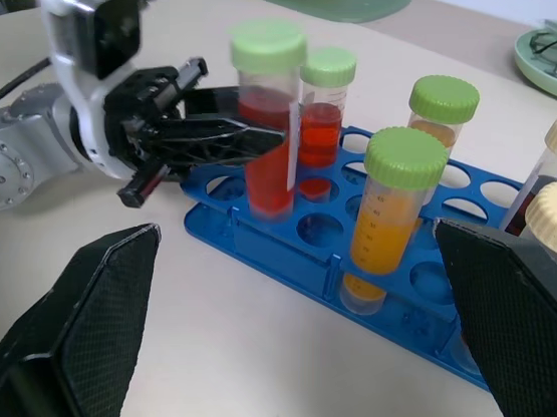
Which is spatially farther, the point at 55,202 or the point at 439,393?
the point at 55,202

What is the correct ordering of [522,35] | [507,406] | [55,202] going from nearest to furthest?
1. [507,406]
2. [55,202]
3. [522,35]

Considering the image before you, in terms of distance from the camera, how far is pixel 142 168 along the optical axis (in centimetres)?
21.8

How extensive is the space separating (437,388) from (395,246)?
8.4 centimetres

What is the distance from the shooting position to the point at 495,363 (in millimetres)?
77

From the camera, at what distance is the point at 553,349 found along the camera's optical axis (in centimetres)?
6.4

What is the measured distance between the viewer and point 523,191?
0.223m

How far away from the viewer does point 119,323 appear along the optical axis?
0.238 feet

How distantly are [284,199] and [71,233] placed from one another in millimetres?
168

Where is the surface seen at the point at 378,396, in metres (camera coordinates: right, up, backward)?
(0.054, -0.100, -0.211)

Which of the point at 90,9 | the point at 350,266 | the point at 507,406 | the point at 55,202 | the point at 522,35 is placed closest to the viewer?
the point at 507,406

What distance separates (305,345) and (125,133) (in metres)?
0.159

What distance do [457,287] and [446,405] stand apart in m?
0.152

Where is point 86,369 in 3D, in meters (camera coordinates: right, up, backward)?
(-0.031, -0.026, -0.061)

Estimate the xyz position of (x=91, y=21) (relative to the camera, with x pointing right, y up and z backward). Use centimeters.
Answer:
(-8.5, 8.5, -17.3)

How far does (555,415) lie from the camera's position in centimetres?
6.3

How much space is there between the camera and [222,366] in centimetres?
22.0

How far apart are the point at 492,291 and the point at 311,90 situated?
7.28 inches

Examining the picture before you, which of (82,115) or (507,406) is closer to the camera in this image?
(507,406)

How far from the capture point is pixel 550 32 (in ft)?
1.541

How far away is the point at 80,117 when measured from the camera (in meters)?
0.216

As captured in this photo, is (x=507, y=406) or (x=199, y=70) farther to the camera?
(x=199, y=70)

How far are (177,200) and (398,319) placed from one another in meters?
0.186
